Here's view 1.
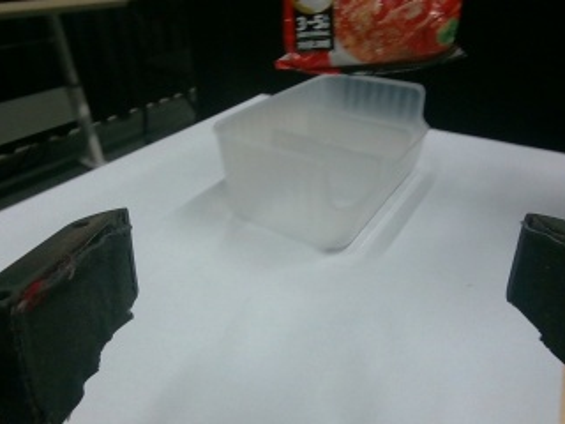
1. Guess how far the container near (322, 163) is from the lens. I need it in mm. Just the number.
284
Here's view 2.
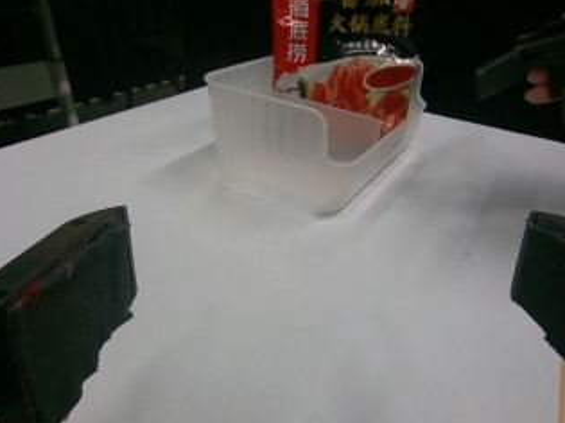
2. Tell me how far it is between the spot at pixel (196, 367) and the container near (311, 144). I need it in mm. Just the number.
170
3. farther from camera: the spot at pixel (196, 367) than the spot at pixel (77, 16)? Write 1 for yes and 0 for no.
0
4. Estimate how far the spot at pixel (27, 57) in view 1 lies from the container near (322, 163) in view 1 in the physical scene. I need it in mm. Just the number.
1979
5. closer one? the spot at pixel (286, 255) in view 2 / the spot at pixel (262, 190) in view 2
spot at pixel (286, 255) in view 2
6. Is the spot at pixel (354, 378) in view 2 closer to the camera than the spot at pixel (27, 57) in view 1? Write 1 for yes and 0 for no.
1
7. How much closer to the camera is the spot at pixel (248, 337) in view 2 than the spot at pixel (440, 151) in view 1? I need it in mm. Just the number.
285
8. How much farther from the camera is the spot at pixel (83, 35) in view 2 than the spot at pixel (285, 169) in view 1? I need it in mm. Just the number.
1888
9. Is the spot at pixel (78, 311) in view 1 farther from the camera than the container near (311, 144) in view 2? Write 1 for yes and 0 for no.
0
